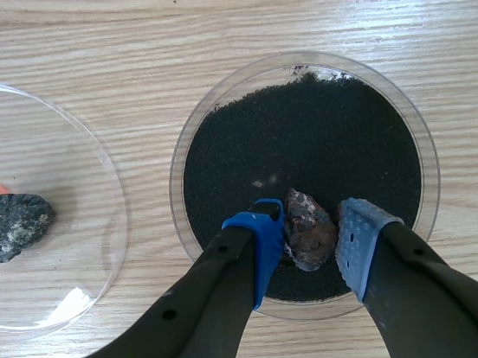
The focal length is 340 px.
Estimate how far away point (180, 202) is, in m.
0.128
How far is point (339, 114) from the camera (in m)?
0.121
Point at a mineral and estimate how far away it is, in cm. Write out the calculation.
Location: (309, 234)
Edge pixels: (285, 230), (337, 230)
Span in the image = 337 - 285 = 52 px
Real span ≈ 2.3 cm
Depth = focal length · real span / span in the image = 340 · 2.3 / 52 = 15.0 cm
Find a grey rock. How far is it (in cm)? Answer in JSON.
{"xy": [22, 223], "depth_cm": 11.4}
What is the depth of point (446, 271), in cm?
9.5
